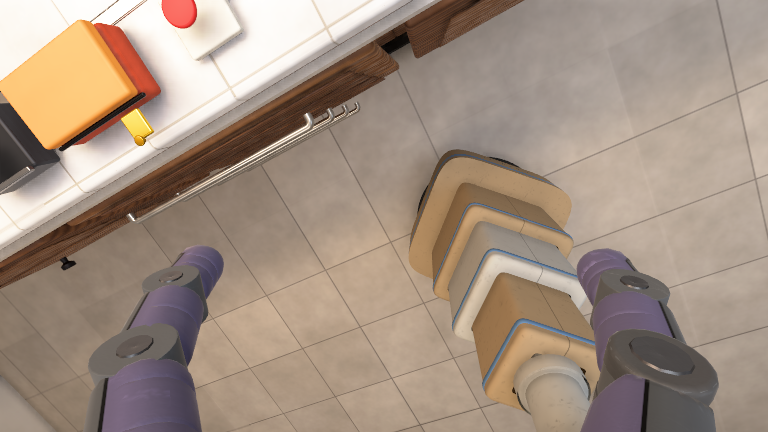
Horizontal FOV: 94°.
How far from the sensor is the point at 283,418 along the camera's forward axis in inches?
81.56

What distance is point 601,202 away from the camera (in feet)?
4.798

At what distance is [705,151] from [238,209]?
192.6 centimetres

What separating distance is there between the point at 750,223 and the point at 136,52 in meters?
2.064

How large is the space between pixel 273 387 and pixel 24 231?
5.213 feet

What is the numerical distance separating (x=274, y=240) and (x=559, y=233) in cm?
121.3

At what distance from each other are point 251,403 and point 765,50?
277.8 centimetres

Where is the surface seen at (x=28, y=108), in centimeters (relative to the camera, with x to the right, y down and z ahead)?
(-53.0, -16.0, 53.3)

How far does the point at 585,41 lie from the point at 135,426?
1.579 meters

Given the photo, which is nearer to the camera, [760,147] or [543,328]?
[543,328]

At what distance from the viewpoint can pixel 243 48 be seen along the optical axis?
54.2 cm

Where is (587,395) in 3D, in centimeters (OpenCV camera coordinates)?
(36.3, 32.0, 63.8)

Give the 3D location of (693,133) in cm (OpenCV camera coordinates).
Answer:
(116.1, -30.9, 134.0)

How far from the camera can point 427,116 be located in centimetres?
142.1

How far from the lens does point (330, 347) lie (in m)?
1.861

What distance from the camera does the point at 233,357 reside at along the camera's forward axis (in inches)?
76.96

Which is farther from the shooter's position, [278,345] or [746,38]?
[278,345]

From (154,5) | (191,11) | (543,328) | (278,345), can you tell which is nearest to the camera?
(191,11)

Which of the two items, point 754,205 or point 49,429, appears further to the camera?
point 49,429

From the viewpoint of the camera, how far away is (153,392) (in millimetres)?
70

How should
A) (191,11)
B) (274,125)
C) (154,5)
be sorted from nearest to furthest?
(191,11) < (154,5) < (274,125)

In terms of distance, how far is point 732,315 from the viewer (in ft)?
5.143

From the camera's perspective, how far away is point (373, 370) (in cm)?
188.2
